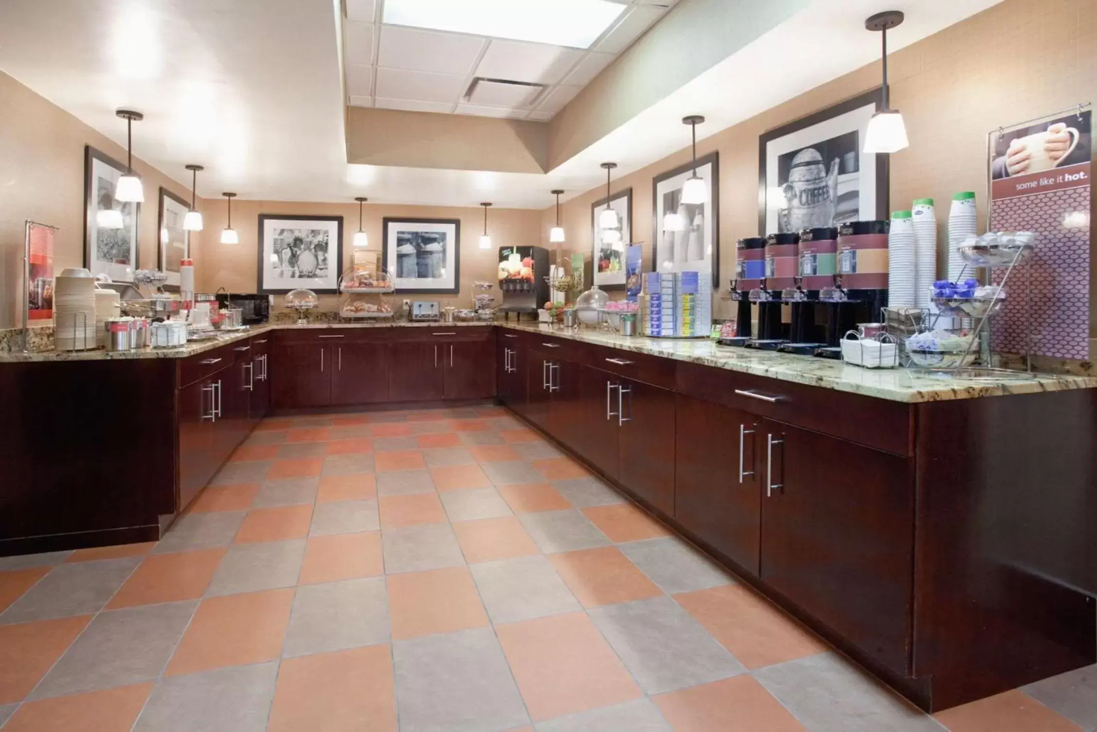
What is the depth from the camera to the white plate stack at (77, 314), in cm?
303.1
